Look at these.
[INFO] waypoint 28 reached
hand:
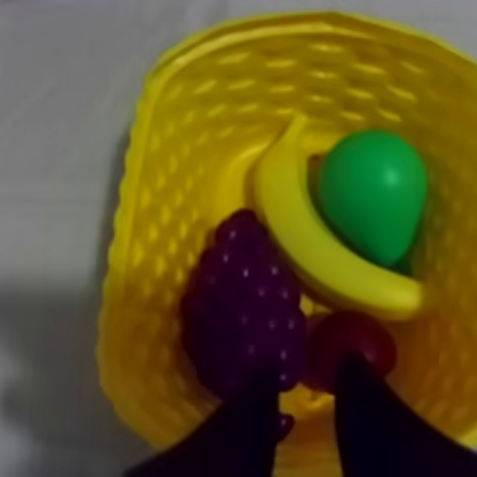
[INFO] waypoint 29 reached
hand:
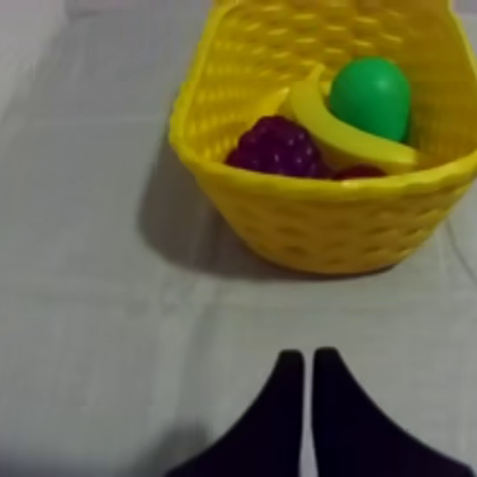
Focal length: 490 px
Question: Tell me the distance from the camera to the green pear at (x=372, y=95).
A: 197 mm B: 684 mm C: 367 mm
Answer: C

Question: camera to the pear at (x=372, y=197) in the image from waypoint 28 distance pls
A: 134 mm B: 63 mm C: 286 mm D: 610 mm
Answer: C

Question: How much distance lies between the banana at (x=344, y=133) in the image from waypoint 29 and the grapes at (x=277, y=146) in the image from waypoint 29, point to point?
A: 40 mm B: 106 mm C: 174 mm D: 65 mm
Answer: D

